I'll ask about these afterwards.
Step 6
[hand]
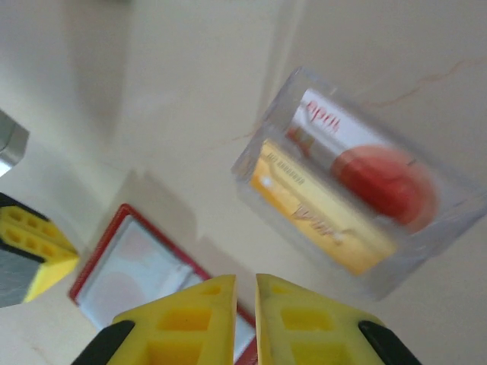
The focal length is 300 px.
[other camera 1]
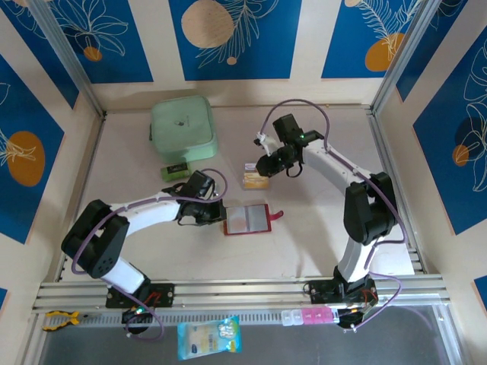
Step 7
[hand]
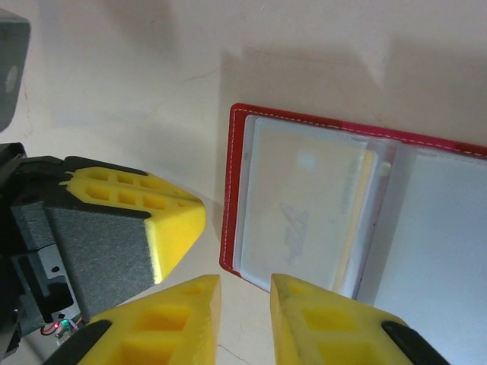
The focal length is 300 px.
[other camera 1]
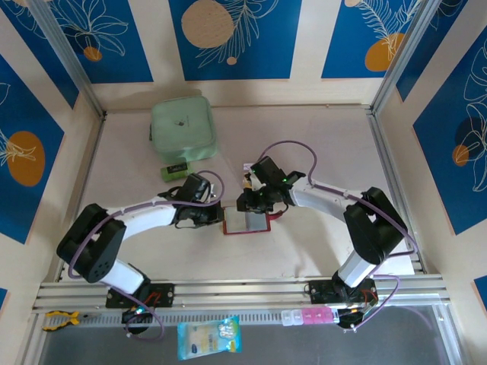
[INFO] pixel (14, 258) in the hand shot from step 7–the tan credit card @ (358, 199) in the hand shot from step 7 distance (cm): 13.5
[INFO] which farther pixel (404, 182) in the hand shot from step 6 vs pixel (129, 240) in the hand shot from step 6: pixel (129, 240) in the hand shot from step 6
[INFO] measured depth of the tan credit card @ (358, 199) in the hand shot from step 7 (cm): 12.5
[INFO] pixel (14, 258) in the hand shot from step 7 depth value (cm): 10.9
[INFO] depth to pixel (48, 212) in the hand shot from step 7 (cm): 10.6
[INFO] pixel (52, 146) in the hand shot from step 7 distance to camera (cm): 32.1
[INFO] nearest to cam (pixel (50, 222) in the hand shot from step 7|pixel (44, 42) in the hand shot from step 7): pixel (50, 222) in the hand shot from step 7
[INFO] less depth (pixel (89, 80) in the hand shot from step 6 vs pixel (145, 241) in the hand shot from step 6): pixel (145, 241) in the hand shot from step 6
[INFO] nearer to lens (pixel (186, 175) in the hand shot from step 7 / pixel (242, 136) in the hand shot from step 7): pixel (242, 136) in the hand shot from step 7
